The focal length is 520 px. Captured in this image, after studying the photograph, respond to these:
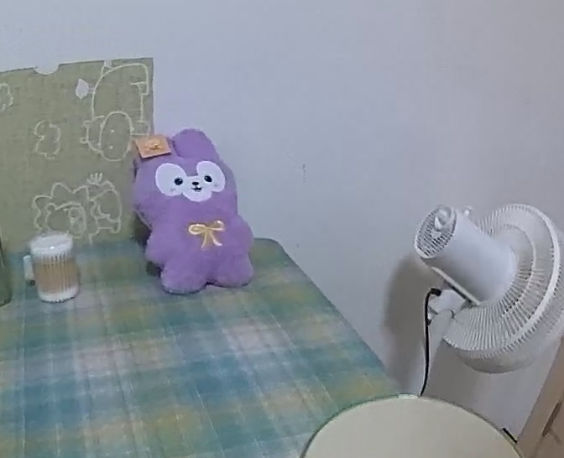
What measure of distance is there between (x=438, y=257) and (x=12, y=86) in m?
0.635

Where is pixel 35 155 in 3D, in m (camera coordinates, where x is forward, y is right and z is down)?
(0.642, -0.320, -0.113)

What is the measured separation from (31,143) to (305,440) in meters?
0.512

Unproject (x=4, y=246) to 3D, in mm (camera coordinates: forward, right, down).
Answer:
(662, -388, 11)

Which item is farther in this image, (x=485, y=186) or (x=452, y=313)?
(x=485, y=186)

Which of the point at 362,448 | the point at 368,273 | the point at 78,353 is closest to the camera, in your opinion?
the point at 362,448

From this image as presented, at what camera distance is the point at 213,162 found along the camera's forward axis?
0.685 metres

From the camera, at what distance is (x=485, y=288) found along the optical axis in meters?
0.782

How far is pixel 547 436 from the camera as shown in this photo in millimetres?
1235

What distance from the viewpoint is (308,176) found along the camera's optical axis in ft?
2.702

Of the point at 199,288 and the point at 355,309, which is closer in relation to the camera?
the point at 199,288

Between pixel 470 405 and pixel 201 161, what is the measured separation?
1.002m

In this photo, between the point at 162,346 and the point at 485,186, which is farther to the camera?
the point at 485,186

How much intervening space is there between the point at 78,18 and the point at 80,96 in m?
0.110

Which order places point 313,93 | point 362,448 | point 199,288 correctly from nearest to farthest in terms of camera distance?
point 362,448 < point 199,288 < point 313,93

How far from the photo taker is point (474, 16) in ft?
2.758

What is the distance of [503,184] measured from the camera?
100.1cm

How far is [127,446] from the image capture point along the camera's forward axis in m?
0.380

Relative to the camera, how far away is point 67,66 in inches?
24.51

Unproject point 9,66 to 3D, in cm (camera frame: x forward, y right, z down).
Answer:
(58.9, -32.7, -23.2)

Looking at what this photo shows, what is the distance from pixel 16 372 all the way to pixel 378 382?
1.206 feet

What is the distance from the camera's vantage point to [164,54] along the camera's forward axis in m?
0.670

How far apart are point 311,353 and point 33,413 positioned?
0.954 feet
